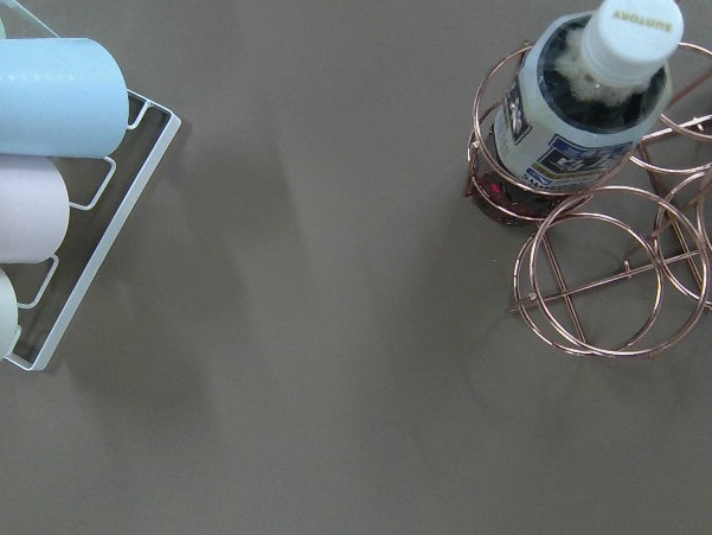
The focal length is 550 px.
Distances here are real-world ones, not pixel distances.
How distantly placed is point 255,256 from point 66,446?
0.20 m

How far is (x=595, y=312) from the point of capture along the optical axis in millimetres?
383

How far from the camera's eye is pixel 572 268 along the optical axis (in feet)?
1.28

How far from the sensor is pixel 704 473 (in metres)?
0.36

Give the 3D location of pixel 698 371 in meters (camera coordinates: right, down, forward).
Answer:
(0.232, 0.071, 0.369)

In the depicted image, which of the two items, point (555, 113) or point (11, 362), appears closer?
point (555, 113)

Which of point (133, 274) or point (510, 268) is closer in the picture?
point (510, 268)

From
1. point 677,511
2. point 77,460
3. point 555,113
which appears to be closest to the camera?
point 555,113

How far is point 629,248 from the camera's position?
0.39 metres

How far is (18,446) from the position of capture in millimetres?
430

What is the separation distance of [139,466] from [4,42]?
11.69 inches

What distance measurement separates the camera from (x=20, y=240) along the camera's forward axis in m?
0.34

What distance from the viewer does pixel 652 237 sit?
33.0 cm

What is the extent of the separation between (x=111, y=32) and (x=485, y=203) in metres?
0.35

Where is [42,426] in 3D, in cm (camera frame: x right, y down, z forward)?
(-24.4, 12.3, 43.0)

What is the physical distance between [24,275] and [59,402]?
4.16 inches

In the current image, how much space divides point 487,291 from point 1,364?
1.263 feet

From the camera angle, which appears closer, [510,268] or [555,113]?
[555,113]

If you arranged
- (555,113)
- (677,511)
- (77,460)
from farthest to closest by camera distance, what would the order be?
(77,460) > (677,511) > (555,113)

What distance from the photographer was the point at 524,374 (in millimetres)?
385

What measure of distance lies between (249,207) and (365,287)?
0.367 ft

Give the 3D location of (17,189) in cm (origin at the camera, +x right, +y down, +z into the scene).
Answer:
(-20.2, -4.7, 33.2)

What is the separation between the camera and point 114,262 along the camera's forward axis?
1.448ft
